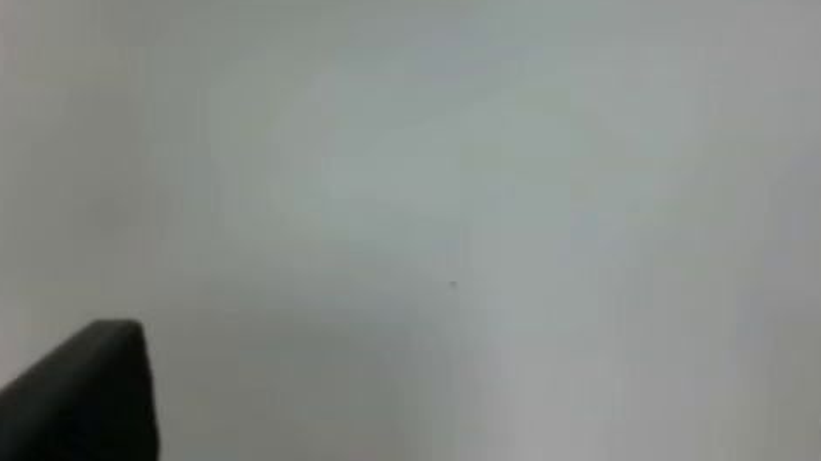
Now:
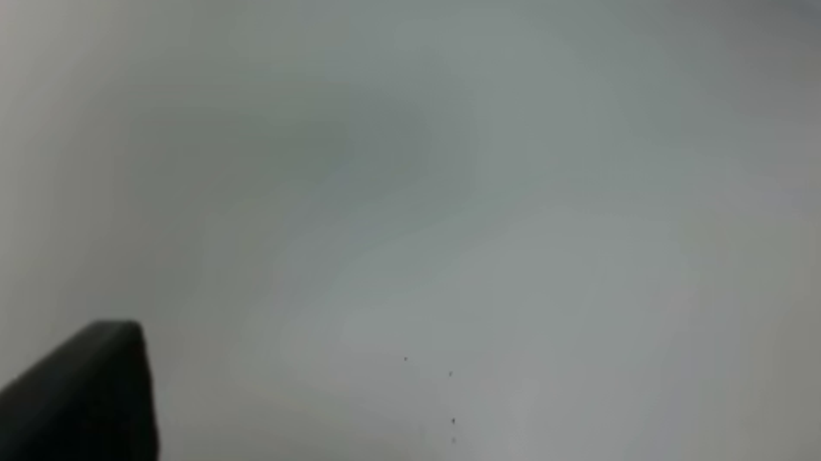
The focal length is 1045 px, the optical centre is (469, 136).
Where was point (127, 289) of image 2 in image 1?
[89, 150]
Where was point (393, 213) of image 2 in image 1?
[375, 63]
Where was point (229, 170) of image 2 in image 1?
[191, 17]
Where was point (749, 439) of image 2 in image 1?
[757, 297]
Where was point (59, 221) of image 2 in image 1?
[9, 77]
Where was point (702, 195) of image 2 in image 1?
[716, 37]
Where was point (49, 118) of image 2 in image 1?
out of view
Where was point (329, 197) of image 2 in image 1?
[304, 47]
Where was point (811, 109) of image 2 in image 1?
out of view
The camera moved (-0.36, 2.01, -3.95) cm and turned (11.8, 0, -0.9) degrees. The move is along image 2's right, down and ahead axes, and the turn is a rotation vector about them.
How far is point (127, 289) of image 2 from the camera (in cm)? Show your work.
Match in image 1: (89, 150)
Lens distortion: small
Without the rotation = (89, 150) rotated by (-11.8, 0, 0.9) degrees = (78, 363)
Disparity in y = 363 - 289 = 74 px
Pixels from centre = 363 - 136 = 227 px
Depth = (focal length * move down - pixels from centre * move ahead) / disparity = (1045 * 2.01 - 227 * (-3.95)) / 74 = (2100.45 - (-896.65)) / 74 = 2997.1 / 74 = 40.5 cm
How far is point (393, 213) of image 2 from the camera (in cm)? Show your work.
Match in image 1: (375, 63)
Lens distortion: small
Without the rotation = (375, 63) rotated by (-11.8, 0, 0.9) degrees = (374, 278)
Disparity in y = 278 - 213 = 65 px
Pixels from centre = 278 - 136 = 142 px
Depth = (focal length * move down - pixels from centre * move ahead) / disparity = (1045 * 2.01 - 142 * (-3.95)) / 65 = (2100.45 - (-560.9)) / 65 = 2661.35 / 65 = 40.9 cm
